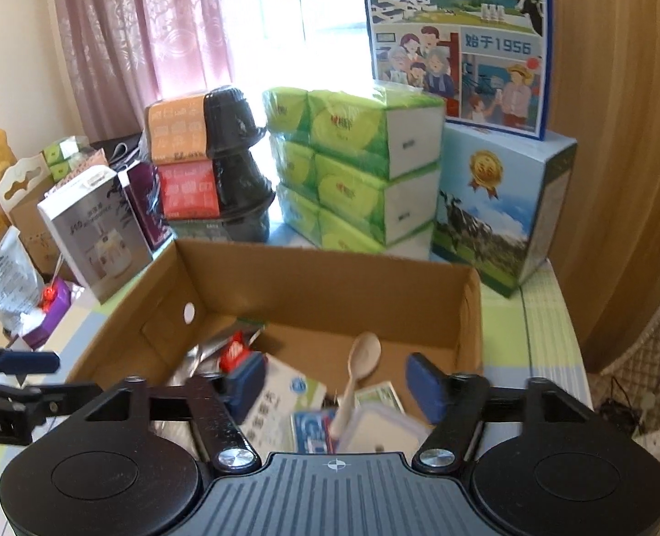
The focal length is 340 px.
Input: The spot at pixel <288, 260> is how far from the camera? (Unit: millimeters) Roughly is fine. Format: JSON
Output: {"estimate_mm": 346}
Input: Which is farther from the spot the photo was taken from, the spot at pixel <351, 337> or the spot at pixel <526, 418>? Format: JSON
Output: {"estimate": "spot at pixel <351, 337>"}
Input: distance from camera to the spot at pixel <365, 334>? (Unit: millimeters) Roughly is fine. Format: JSON
Output: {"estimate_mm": 391}
Input: Next: the spot at pixel <504, 321> or the spot at pixel <538, 134>, which is closer to the camera? Format: JSON
Output: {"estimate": "spot at pixel <538, 134>"}
Input: Estimate the distance between the camera and the spot at pixel <265, 250>. (Unit: millimeters) Roughly is fine. Format: JSON
Output: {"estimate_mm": 346}
